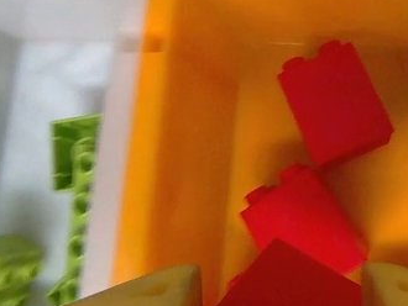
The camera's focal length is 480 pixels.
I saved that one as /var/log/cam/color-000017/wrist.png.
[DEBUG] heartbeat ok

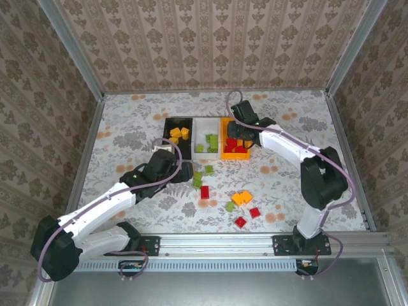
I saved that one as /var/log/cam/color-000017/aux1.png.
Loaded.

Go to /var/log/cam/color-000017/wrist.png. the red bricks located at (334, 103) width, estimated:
3.1 cm
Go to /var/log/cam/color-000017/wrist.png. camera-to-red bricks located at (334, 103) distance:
18.1 cm
